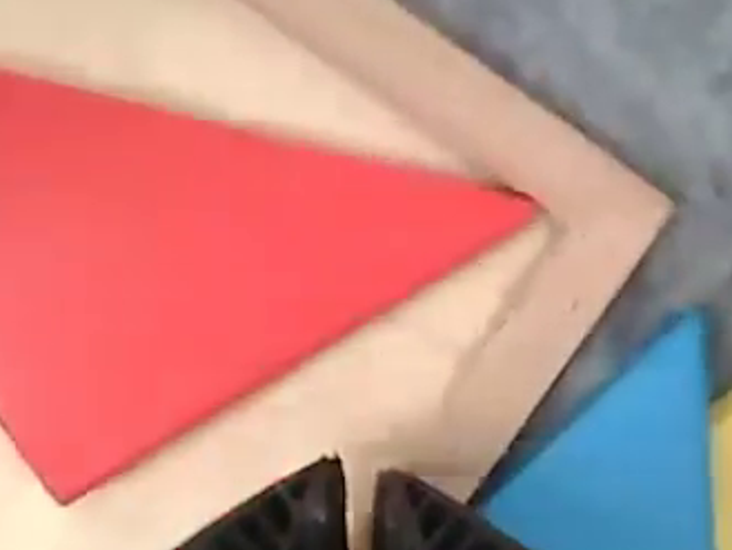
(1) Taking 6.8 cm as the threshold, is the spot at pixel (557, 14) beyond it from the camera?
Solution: yes
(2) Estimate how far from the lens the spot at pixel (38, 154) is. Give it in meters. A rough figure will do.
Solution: 0.13 m
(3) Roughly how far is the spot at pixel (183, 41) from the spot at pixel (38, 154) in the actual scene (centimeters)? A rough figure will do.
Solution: 2 cm
